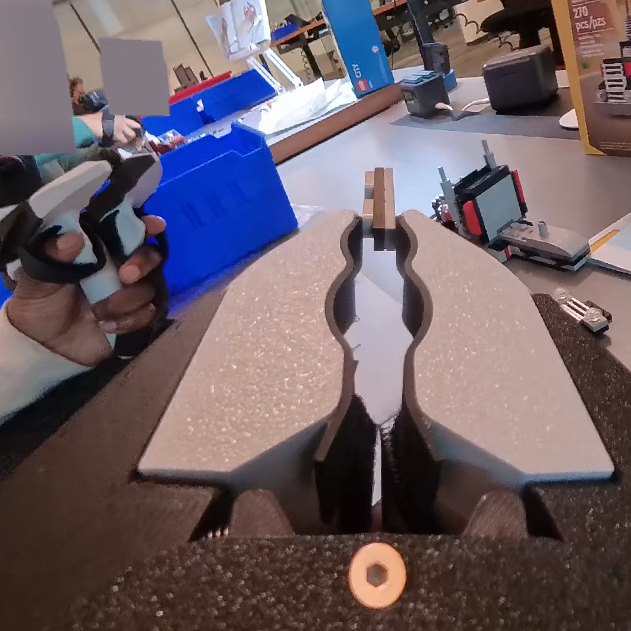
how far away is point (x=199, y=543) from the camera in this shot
0.060 meters.
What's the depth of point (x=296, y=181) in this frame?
0.661 meters.
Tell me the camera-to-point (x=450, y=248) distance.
0.104 meters.
